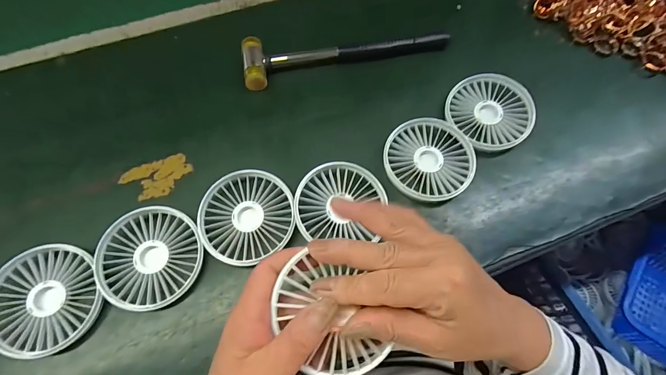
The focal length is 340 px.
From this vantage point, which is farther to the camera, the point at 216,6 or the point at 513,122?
the point at 216,6

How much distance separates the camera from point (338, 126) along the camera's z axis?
372 millimetres

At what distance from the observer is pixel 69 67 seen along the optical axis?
39.3 centimetres

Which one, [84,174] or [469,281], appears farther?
[84,174]

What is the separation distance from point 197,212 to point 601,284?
0.913 metres

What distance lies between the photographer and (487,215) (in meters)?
0.329

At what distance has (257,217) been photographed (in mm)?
317

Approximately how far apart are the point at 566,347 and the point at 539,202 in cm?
14.4

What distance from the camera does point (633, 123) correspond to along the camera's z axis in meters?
0.367

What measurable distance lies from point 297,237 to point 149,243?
134 millimetres

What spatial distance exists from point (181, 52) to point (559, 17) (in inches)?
18.31

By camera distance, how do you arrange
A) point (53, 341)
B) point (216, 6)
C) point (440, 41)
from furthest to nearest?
point (216, 6)
point (440, 41)
point (53, 341)

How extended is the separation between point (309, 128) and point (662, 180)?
0.364 m

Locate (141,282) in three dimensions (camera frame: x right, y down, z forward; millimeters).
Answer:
(-168, 83, 295)

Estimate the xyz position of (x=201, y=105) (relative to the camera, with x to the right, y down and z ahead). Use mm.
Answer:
(-152, -95, 390)

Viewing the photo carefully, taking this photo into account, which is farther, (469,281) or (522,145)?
(522,145)

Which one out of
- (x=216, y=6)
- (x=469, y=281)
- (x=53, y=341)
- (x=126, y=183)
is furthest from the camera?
(x=216, y=6)

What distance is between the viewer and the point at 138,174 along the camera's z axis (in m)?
0.342

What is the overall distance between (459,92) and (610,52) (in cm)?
19.5

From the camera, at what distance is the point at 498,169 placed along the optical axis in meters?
0.345

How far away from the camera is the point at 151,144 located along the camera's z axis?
1.189 ft

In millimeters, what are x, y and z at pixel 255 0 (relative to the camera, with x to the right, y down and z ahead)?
(-101, -245, 441)

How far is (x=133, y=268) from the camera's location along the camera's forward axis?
30.0cm
